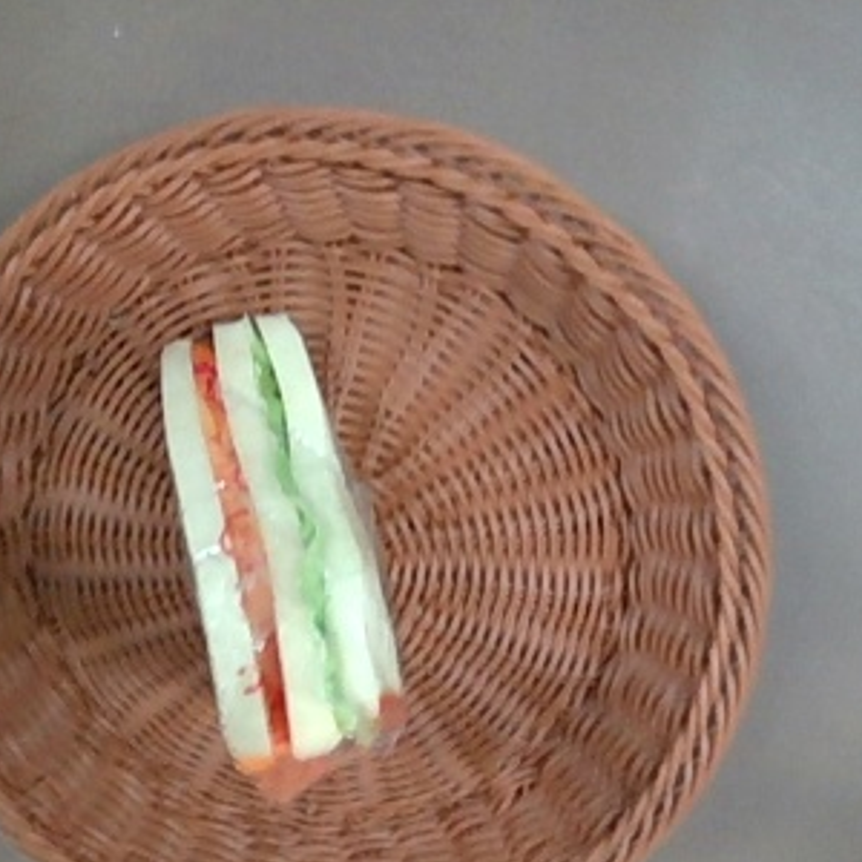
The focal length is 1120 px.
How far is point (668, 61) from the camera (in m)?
0.361
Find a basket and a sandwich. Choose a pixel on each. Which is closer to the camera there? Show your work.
Basket: pixel (538, 412), depth ≈ 38.1 cm
Sandwich: pixel (277, 533), depth ≈ 32.6 cm
Comparison: 32.6 < 38.1
Answer: sandwich
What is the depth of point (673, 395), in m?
0.338
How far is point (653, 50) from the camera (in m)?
0.361
